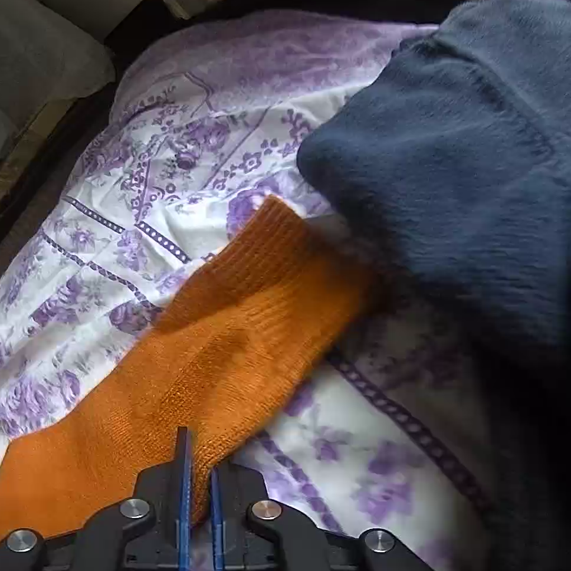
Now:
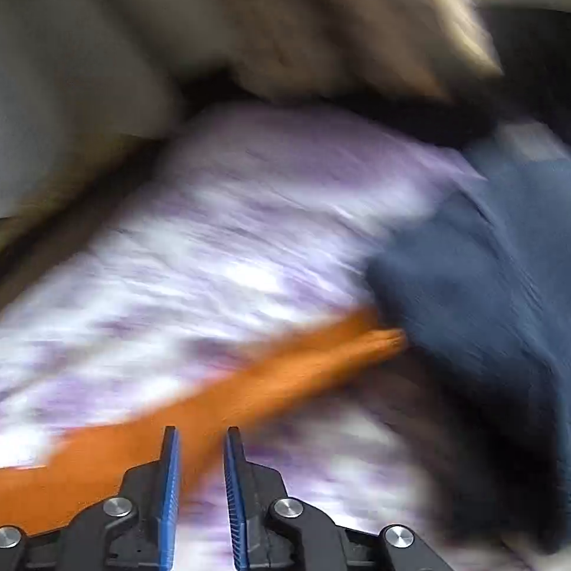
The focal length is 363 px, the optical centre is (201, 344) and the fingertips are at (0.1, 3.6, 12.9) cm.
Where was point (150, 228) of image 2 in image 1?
[94, 189]
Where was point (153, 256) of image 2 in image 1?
[96, 221]
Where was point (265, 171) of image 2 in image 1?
[205, 91]
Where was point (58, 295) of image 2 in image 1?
[10, 289]
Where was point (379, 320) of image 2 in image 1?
[348, 240]
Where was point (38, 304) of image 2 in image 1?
out of view
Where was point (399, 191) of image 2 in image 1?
[354, 69]
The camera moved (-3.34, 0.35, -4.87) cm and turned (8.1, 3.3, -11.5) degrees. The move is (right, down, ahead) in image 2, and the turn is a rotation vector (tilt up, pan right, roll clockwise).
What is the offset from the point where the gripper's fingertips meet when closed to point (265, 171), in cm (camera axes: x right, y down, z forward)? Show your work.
In image 1: (205, 91)
Lens distortion: noticeable, but triangulation still works here
Corrected for the turn = (205, 91) rotated by (-8.1, -3.3, 11.5) degrees = (226, 164)
Shift in x = 226 - 265 = -39 px
Pixels from centre = 226 - 201 = 25 px
Depth = (focal length * move right - pixels from centre * move ahead) / shift = (363 * (-3.34) - 25 * (-4.87)) / (-39) = (-1212.42 - (-121.75)) / (-39) = -1090.67 / (-39) = 28.0 cm
Right of the camera ~ 5.4 cm
Down from the camera ~ -14.7 cm
Offset = (right, down, depth) - fingertips = (5.4, -14.7, 28.0) - (0.1, 3.6, 12.9) = (5.3, -18.3, 15.1) cm
Between the fingers? no
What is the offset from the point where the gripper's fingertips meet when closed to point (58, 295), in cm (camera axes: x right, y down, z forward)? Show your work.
In image 1: (10, 289)
Lens distortion: too large to triangulate
Depth by eye ~ 30.7 cm
Right of the camera ~ -12.9 cm
Down from the camera ~ -4.4 cm
Offset = (right, down, depth) - fingertips = (-12.9, -4.4, 30.7) - (0.1, 3.6, 12.9) = (-13.0, -8.0, 17.8) cm
Between the fingers? no
